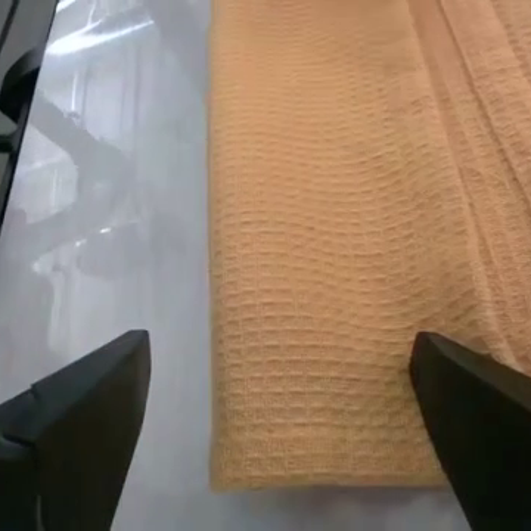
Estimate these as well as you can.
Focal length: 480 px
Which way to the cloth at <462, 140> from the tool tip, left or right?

right

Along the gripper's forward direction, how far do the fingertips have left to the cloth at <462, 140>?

3.9 cm

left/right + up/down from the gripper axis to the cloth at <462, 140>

right by 5.0 cm; up by 4.3 cm

